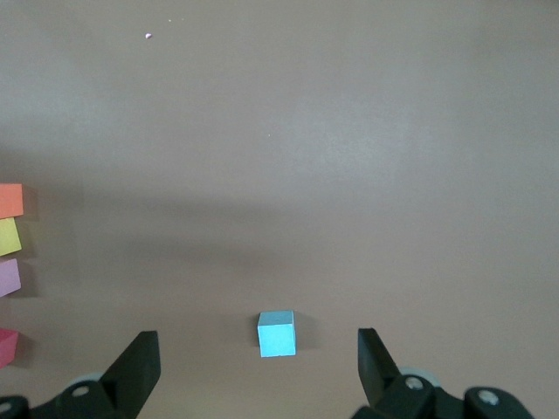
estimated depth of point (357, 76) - 57.6 cm
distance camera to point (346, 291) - 62.6 cm
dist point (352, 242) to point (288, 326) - 18.7 cm
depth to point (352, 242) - 61.4 cm
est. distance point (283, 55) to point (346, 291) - 43.4 cm
